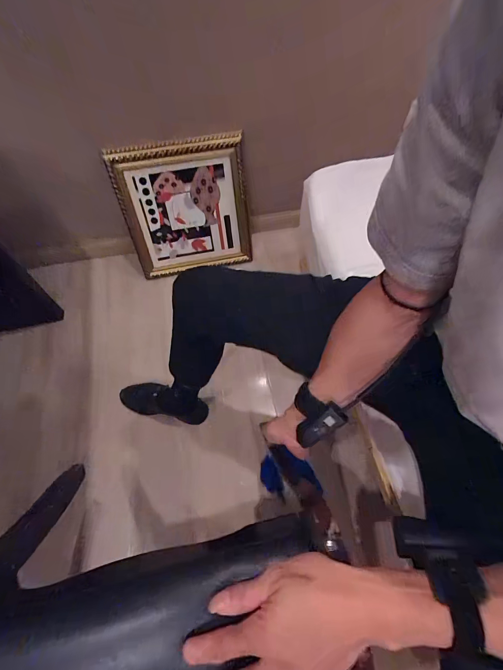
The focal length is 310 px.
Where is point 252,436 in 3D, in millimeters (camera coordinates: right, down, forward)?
(4, 308, 945)

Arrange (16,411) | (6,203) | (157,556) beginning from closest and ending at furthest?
(157,556), (16,411), (6,203)

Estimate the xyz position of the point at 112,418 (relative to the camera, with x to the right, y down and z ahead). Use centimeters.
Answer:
(-47.0, 28.2, 104.8)

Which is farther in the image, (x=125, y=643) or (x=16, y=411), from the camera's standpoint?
(x=16, y=411)

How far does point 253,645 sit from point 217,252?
1.188 metres

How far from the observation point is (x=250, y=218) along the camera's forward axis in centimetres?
134.2

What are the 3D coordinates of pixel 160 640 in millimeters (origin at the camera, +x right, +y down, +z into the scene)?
(-86, 289, 294)

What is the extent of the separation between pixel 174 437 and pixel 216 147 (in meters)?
0.928

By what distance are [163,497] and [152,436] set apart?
173 millimetres

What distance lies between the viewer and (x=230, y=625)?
0.258m

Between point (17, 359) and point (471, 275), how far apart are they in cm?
129.1

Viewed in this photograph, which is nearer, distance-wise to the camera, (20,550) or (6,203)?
(20,550)

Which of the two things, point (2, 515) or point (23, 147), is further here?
point (23, 147)

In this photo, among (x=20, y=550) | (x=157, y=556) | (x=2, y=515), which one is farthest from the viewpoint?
(x=2, y=515)

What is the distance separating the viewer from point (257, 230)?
4.750 feet

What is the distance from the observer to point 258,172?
4.648 ft

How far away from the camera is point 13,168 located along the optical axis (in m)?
1.057

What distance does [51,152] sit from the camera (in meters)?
0.984

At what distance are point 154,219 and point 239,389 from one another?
0.687 meters

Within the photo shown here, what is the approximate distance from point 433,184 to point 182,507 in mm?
921

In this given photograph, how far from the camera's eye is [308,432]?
1.378ft

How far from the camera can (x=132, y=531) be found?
81.8 centimetres

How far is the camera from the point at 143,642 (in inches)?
11.54
